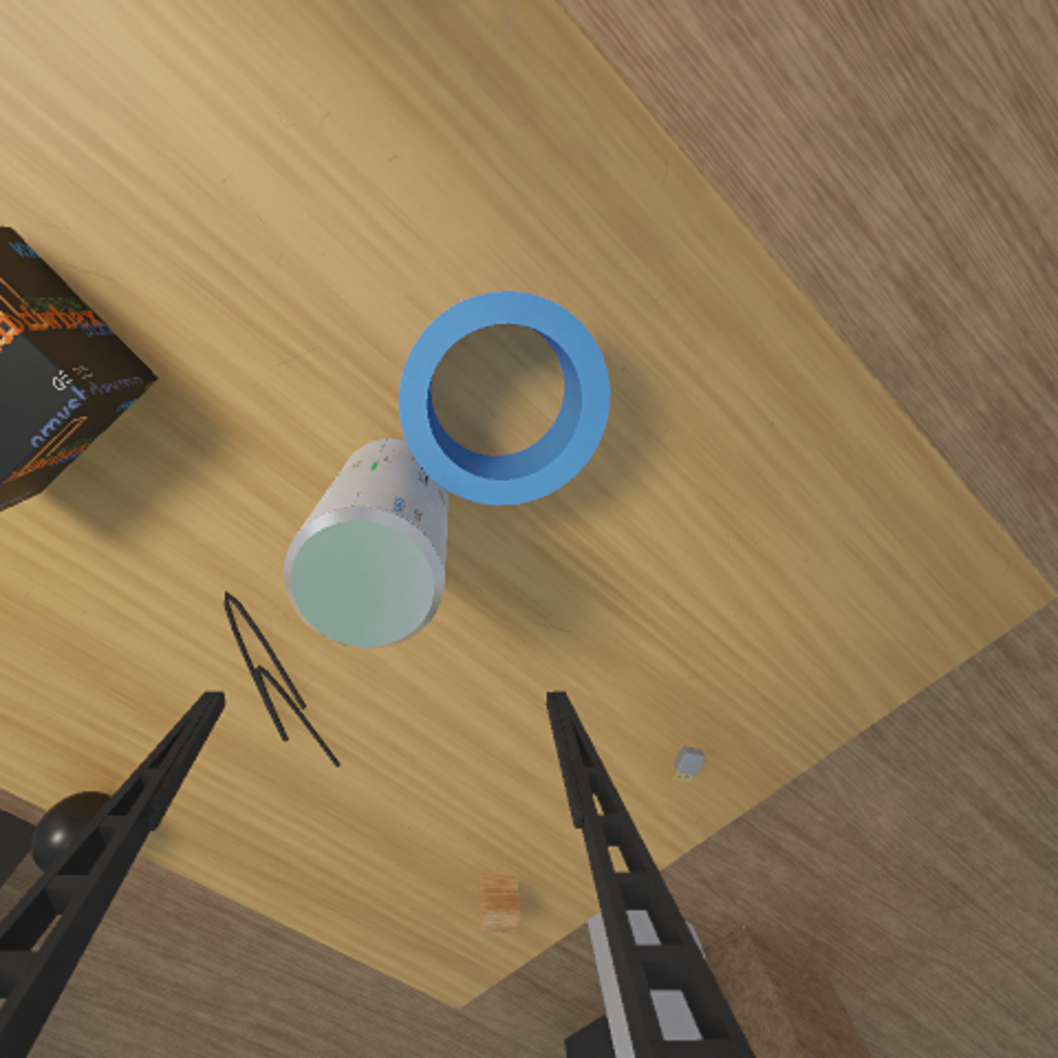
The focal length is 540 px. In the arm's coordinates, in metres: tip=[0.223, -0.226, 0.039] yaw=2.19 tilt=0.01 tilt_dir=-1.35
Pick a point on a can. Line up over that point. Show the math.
Can: at (371, 552)
Going straight down, the gripper lands at: (409, 571)
Gap right in the image ≈ -0.014 m
Gap up in the image ≈ 0.009 m
Image right, in the arm's axes = (cos(yaw), sin(yaw)) = (cos(2.19), sin(2.19)) = (-0.580, 0.814)
Image up, in the arm's axes = (-sin(yaw), cos(yaw)) = (-0.814, -0.580)
Move = gap right · image right + gap up · image up = -0.014 · (-0.580, 0.814) + 0.009 · (-0.814, -0.580) = (0.001, -0.017) m
Goal = tip + move = (0.223, -0.226) + (0.001, -0.017) = (0.224, -0.243) m
Length of the move = √(0.001² + (-0.017)²) = 0.017 m
Lined up before the move (within 0.02 m)? 0.017 < 0.02, so yes
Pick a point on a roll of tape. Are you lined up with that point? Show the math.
Roll of tape: at (538, 457)
Going straight down, the gripper lands at: (409, 571)
Gap right in the image ≈ 0.063 m
Gap up in the image ≈ 0.023 m
Image right, in the arm's axes = (cos(yaw), sin(yaw)) = (cos(2.19), sin(2.19)) = (-0.580, 0.814)
Image up, in the arm's axes = (-sin(yaw), cos(yaw)) = (-0.814, -0.580)
Move = gap right · image right + gap up · image up = 0.063 · (-0.580, 0.814) + 0.023 · (-0.814, -0.580) = (-0.055, 0.038) m
Goal = tip + move = (0.223, -0.226) + (-0.055, 0.038) = (0.168, -0.188) m
Length of the move = √((-0.055)² + 0.038²) = 0.067 m
Lined up (within 0.02 m)? 0.067 ≥ 0.02, so no
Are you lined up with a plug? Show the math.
Plug: at (688, 763)
Going straight down, the gripper lands at: (409, 571)
Gap right in the image ≈ 0.197 m
Gap up in the image ≈ -0.219 m
Image right, in the arm's axes = (cos(yaw), sin(yaw)) = (cos(2.19), sin(2.19)) = (-0.580, 0.814)
Image up, in the arm's axes = (-sin(yaw), cos(yaw)) = (-0.814, -0.580)
Move = gap right · image right + gap up · image up = 0.197 · (-0.580, 0.814) + (-0.219) · (-0.814, -0.580) = (0.064, 0.287) m
Goal = tip + move = (0.223, -0.226) + (0.064, 0.287) = (0.287, 0.061) m
Length of the move = √(0.064² + 0.287²) = 0.294 m
Lined up (within 0.02 m)? 0.294 ≥ 0.02, so no
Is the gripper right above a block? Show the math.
Block: at (499, 904)
Going straight down, the gripper lands at: (409, 571)
Gap right in the image ≈ 0.058 m
Gap up in the image ≈ -0.357 m
Image right, in the arm's axes = (cos(yaw), sin(yaw)) = (cos(2.19), sin(2.19)) = (-0.580, 0.814)
Image up, in the arm's axes = (-sin(yaw), cos(yaw)) = (-0.814, -0.580)
Move = gap right · image right + gap up · image up = 0.058 · (-0.580, 0.814) + (-0.357) · (-0.814, -0.580) = (0.257, 0.254) m
Goal = tip + move = (0.223, -0.226) + (0.257, 0.254) = (0.480, 0.028) m
Length of the move = √(0.257² + 0.254²) = 0.361 m
Lined up (within 0.02 m)? 0.361 ≥ 0.02, so no
